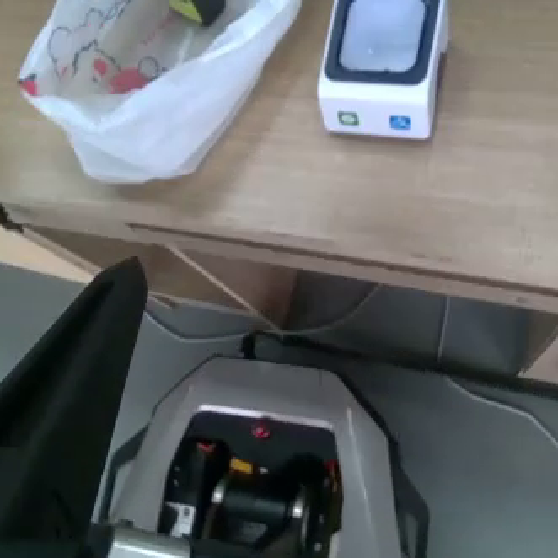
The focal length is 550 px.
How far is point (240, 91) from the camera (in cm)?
50.4
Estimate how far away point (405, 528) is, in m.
0.98
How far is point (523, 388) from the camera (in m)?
1.11
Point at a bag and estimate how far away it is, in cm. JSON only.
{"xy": [191, 73], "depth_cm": 46.5}
